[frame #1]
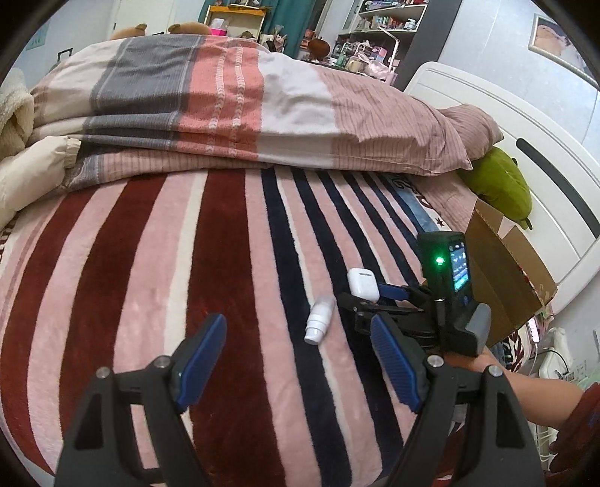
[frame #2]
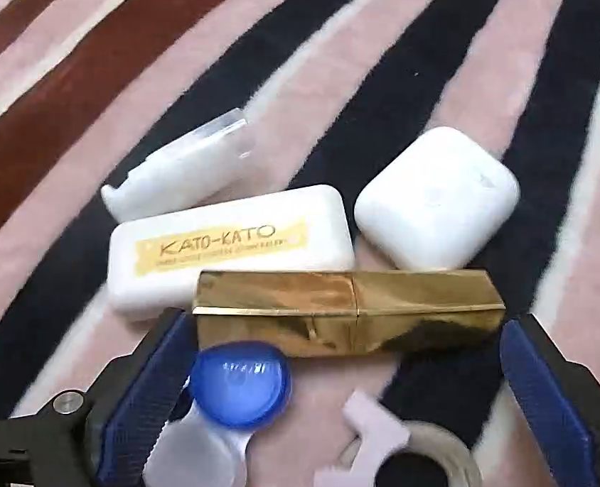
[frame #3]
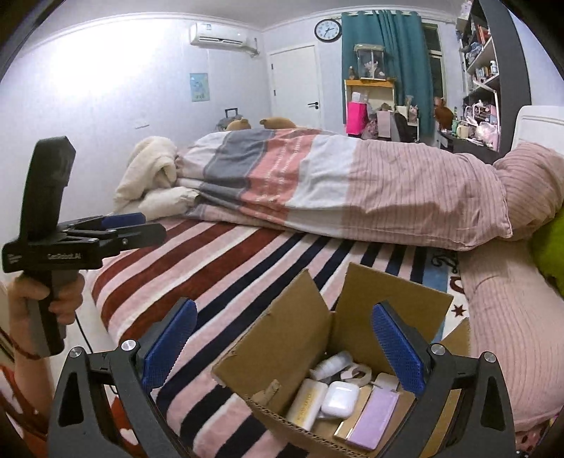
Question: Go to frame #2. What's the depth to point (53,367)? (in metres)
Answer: 0.141

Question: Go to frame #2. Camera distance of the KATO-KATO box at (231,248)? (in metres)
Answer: 0.138

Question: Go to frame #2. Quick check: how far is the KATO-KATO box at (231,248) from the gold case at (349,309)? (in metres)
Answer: 0.043

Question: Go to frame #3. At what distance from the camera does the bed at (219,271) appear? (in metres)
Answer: 0.500

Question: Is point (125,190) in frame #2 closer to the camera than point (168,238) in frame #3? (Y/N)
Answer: Y

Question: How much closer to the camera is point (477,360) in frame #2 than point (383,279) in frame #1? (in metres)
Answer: 0.211

